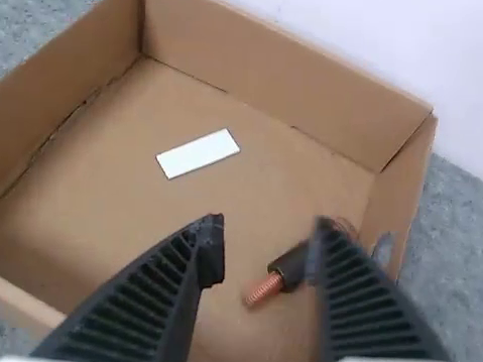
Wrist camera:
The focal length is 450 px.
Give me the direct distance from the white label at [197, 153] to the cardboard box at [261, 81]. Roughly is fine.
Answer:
6 centimeters
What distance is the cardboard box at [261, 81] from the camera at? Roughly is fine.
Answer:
29 centimeters
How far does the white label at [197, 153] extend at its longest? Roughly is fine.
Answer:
5 centimeters
